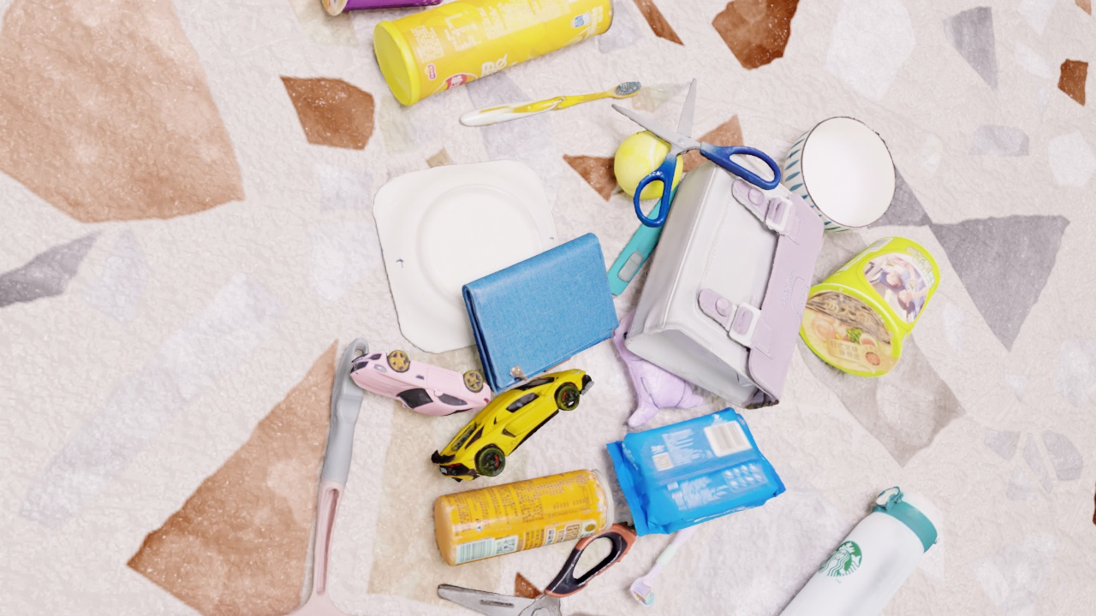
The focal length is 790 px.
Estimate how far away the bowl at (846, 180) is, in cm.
81.6
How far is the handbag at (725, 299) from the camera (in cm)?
71.9
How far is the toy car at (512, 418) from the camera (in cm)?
67.0
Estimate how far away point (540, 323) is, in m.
0.661
